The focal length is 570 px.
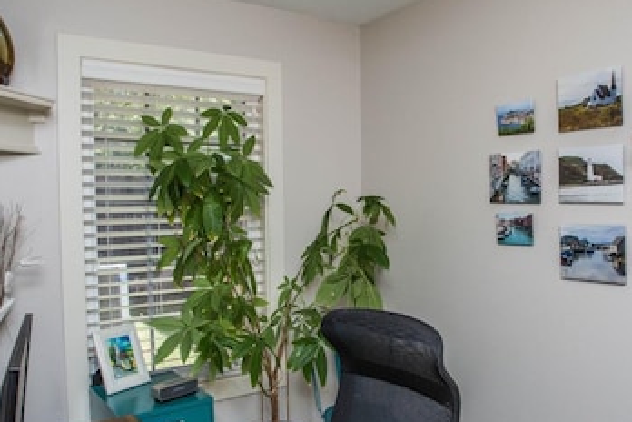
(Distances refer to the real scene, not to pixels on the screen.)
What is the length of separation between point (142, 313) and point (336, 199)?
4.21 feet

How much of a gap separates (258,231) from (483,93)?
144 centimetres

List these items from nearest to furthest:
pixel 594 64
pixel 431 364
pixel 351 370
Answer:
pixel 431 364 → pixel 351 370 → pixel 594 64

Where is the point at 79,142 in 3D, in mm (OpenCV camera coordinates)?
(-1099, -316, 2728)

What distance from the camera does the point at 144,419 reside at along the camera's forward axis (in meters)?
2.49

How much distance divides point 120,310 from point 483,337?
5.89 feet

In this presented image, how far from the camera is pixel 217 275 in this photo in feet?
9.15

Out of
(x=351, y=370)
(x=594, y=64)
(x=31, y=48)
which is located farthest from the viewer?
(x=31, y=48)

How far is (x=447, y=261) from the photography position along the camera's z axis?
2.93m

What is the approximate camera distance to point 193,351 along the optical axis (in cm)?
298

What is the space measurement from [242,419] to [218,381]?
26 cm

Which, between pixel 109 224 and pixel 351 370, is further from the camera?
pixel 109 224

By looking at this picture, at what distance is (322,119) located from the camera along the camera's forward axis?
3.44 meters

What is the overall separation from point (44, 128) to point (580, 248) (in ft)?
7.89

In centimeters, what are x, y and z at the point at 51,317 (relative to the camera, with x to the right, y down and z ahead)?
(-120, 49, 266)

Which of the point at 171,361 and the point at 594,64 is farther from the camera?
the point at 171,361

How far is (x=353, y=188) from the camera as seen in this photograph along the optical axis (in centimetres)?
355

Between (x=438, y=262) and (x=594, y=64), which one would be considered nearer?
(x=594, y=64)

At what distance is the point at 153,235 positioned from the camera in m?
2.98

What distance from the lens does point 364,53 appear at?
3.54m

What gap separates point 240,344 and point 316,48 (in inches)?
70.6

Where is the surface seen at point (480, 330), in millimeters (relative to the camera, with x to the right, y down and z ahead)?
(806, 582, 2734)

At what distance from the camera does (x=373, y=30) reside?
11.4 ft
